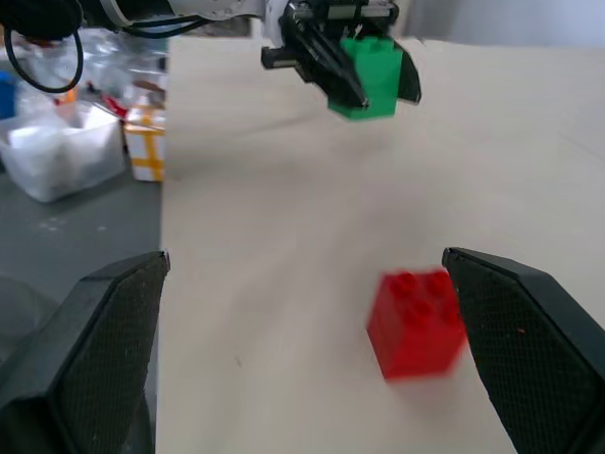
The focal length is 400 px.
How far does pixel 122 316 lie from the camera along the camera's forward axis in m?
0.07

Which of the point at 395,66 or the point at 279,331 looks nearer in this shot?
the point at 279,331

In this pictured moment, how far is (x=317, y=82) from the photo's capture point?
0.28 metres

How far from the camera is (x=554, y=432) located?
0.212 feet

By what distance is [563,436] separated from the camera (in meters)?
0.06

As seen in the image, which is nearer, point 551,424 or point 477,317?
point 551,424

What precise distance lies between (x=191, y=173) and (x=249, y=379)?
17.8 centimetres

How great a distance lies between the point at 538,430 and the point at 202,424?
0.423 ft

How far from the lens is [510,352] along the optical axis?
0.07m

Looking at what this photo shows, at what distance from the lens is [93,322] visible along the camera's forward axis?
63 mm

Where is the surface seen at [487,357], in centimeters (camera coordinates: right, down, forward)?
(3.8, 2.7, 8.4)

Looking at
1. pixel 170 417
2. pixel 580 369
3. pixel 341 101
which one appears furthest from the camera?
pixel 341 101

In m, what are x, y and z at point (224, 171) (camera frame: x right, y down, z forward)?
(-0.060, -0.042, 0.309)

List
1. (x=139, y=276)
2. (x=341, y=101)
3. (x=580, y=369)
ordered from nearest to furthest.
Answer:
(x=580, y=369) < (x=139, y=276) < (x=341, y=101)

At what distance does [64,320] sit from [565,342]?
3.12 inches

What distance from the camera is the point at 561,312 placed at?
0.222 ft

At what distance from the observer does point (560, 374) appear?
63 millimetres

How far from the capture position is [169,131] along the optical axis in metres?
0.35

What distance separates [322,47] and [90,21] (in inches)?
6.96

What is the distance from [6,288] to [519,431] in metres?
0.43

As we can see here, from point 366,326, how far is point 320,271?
0.144ft

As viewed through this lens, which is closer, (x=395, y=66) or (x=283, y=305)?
(x=283, y=305)

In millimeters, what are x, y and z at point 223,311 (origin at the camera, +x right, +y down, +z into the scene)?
(-40, 43, 205)
